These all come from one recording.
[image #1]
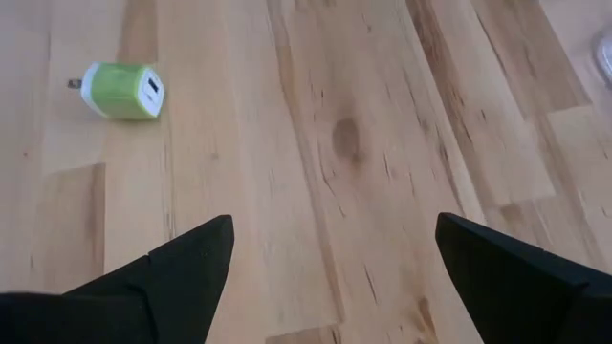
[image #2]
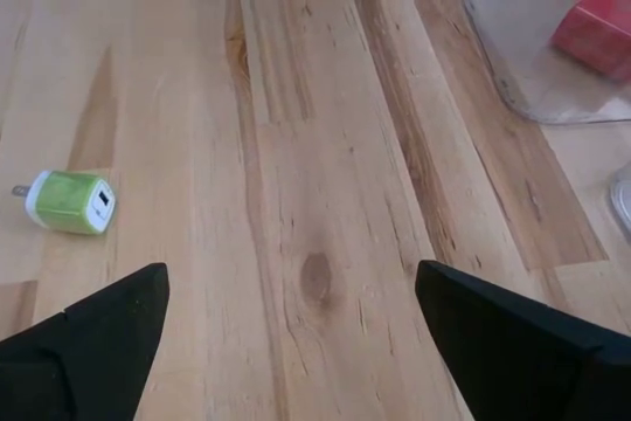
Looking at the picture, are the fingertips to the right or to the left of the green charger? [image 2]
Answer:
right
